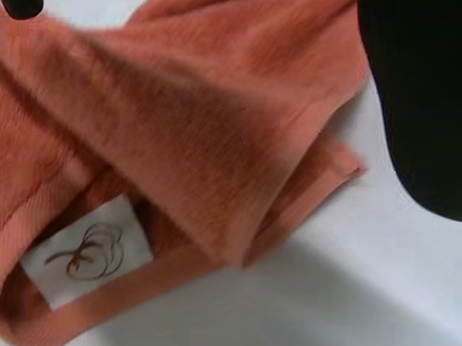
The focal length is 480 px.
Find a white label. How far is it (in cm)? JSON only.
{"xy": [87, 251], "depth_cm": 20.5}
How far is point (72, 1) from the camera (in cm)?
53.7
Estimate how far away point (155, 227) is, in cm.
21.0
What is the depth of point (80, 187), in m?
0.202
